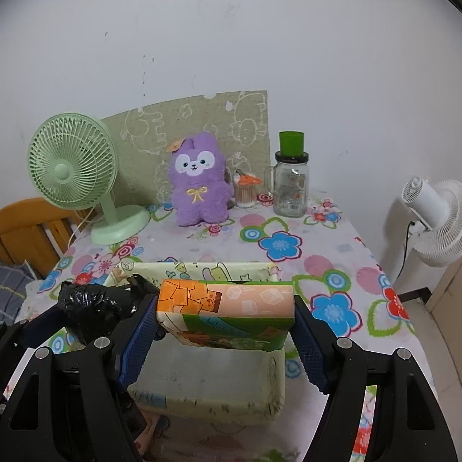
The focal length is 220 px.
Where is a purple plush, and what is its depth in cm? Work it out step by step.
Pixel: (202, 192)
Edge pixels: (171, 181), (224, 176)
Span in the image = √((224 − 171)² + (181 − 176)²) = 53 px
Real span ≈ 12.2 cm
Depth = focal length × real span / span in the image = 220 × 12.2 / 53 = 50.6 cm
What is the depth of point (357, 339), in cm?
22.7
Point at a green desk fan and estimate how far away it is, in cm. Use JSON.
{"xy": [72, 160], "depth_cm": 31.8}
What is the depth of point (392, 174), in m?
0.53
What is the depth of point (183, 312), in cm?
10.4
